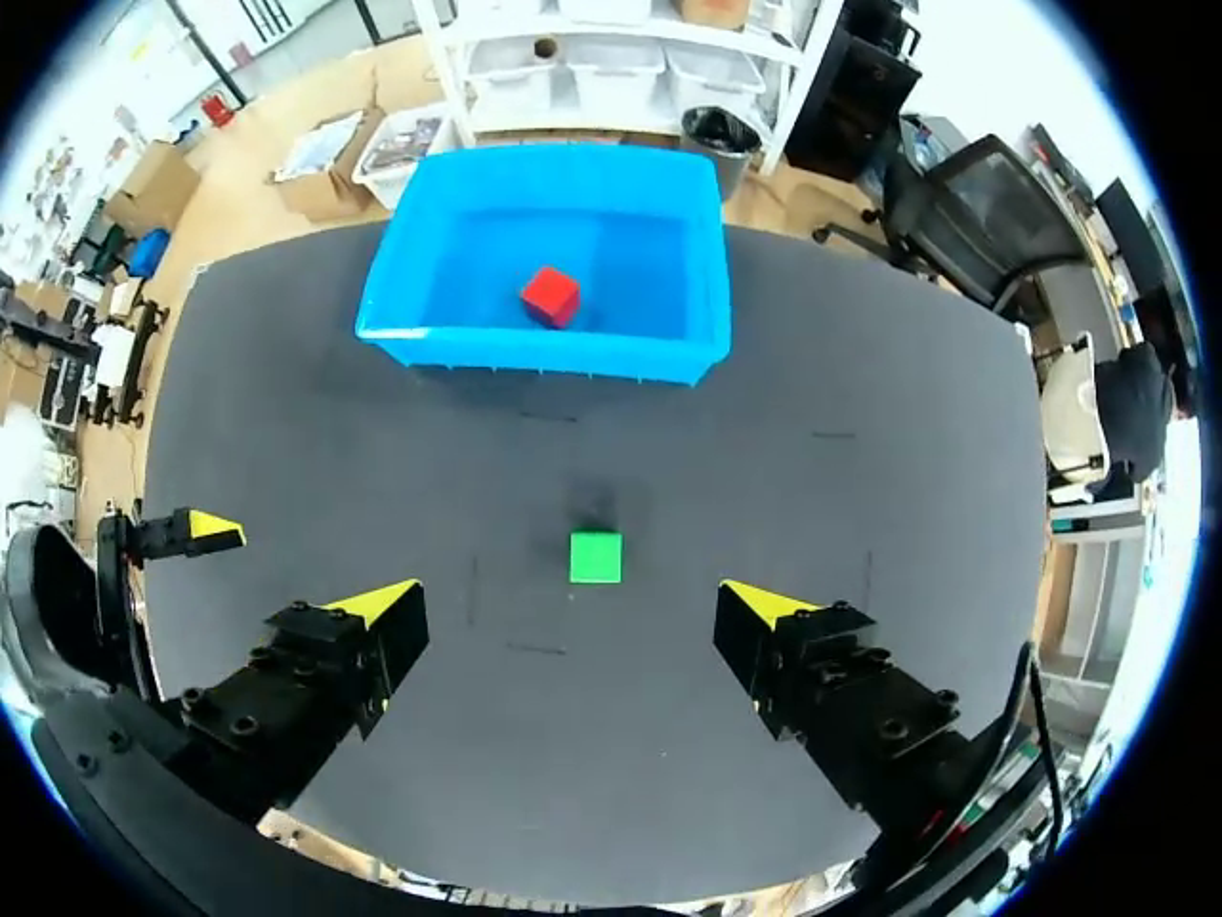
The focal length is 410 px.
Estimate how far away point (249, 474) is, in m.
0.271
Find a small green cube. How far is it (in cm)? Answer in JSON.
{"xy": [596, 553], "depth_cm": 22.9}
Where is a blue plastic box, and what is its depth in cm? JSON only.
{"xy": [625, 218], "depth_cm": 29.5}
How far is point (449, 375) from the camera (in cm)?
28.0
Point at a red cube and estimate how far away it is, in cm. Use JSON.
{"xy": [554, 295], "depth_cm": 25.3}
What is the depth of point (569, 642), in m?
0.248
